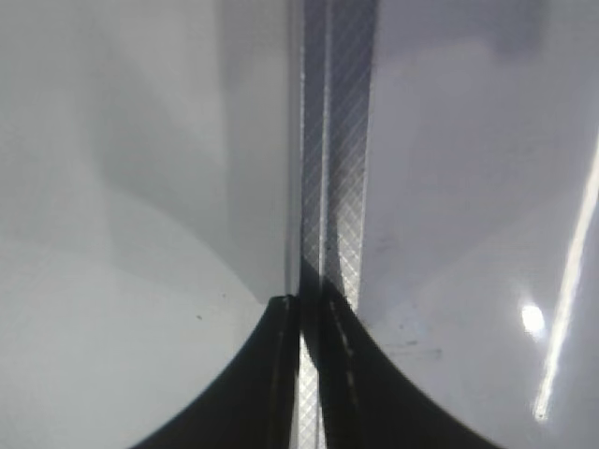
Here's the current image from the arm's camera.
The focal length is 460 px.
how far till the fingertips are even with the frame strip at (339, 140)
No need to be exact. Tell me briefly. About 1cm, forward only.
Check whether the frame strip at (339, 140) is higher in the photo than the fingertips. Yes.
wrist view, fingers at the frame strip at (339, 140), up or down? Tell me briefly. Up, in the image.
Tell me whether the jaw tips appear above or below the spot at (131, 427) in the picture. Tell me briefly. The jaw tips appear above the spot at (131, 427) in the picture.
